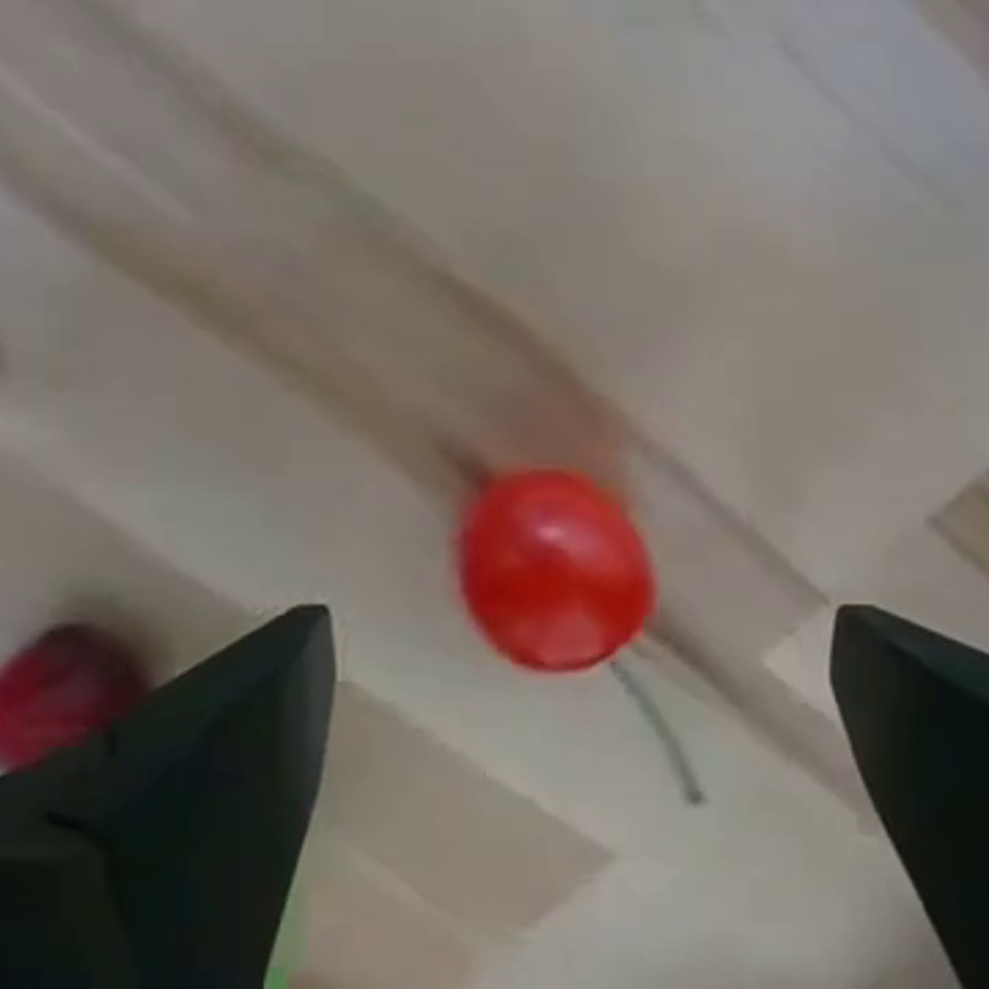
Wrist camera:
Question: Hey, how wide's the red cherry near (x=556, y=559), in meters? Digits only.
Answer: 0.024

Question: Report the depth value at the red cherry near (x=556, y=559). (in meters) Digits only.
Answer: 0.107

